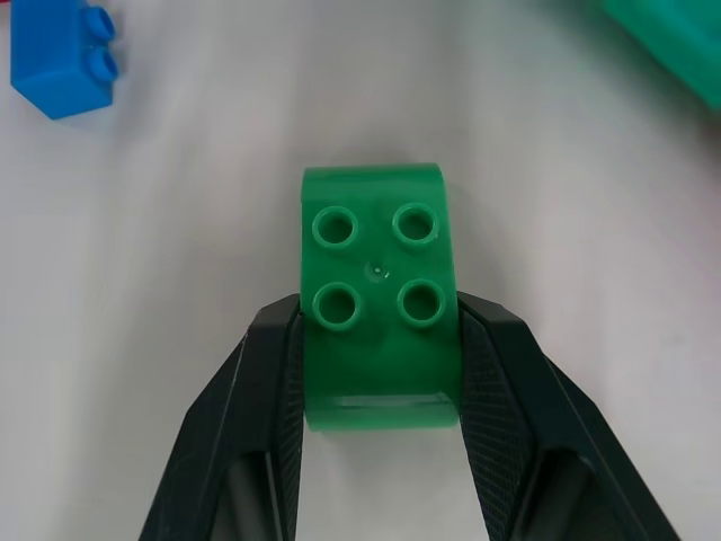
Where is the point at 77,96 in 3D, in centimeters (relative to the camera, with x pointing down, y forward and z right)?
(-4.7, 11.9, -7.5)

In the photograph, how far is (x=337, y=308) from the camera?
0.086 metres

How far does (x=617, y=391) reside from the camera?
4.00 inches

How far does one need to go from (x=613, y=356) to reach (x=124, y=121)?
144mm

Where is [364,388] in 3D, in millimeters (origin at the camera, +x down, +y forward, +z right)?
(22, 83, 2)

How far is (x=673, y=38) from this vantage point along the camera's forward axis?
9.7cm

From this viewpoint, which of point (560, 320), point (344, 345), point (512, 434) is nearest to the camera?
point (512, 434)

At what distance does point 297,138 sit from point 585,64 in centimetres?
8.3

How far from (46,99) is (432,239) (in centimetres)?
10.9

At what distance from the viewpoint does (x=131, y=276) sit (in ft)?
0.387

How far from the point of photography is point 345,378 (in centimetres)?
8.3

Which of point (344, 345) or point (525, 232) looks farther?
point (525, 232)

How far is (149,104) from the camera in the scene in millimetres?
129

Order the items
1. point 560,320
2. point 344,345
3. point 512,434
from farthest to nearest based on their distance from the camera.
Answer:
point 560,320 > point 344,345 > point 512,434

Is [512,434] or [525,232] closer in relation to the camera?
[512,434]

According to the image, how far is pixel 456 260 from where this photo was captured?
11.1 centimetres

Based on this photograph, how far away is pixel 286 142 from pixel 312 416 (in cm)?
7.5

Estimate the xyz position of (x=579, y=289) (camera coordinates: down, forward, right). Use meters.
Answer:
(0.005, 0.108, 0.055)

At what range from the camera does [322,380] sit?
83 millimetres

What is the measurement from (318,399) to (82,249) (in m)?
0.082

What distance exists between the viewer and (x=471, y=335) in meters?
0.078

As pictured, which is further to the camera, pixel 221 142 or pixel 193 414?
pixel 221 142

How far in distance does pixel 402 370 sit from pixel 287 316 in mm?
23
